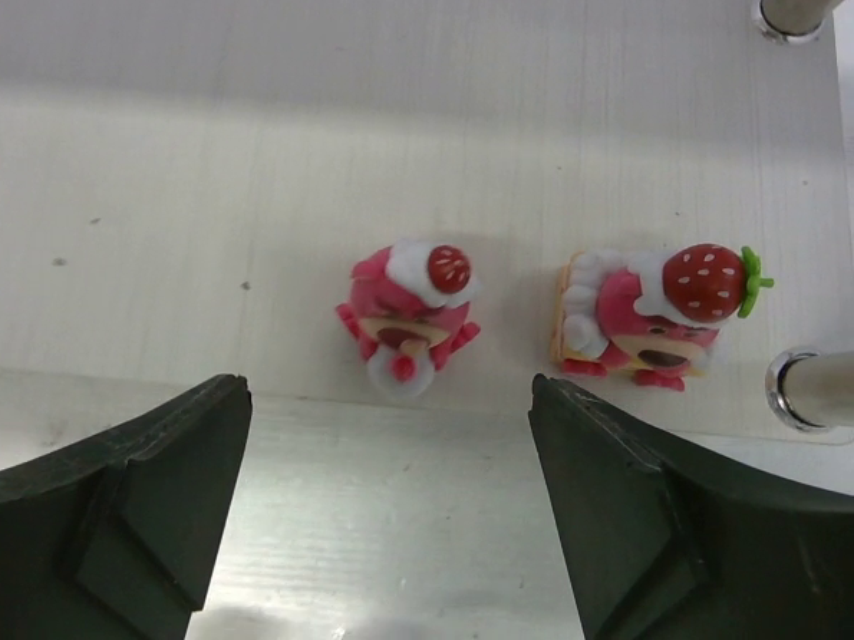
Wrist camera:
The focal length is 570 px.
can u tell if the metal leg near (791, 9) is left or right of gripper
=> right
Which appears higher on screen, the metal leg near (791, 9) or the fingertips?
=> the metal leg near (791, 9)
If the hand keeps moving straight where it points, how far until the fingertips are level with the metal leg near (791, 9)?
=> roughly 15.2 centimeters
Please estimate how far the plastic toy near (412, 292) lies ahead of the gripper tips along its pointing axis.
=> roughly 1.9 centimeters
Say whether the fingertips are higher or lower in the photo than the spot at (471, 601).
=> higher
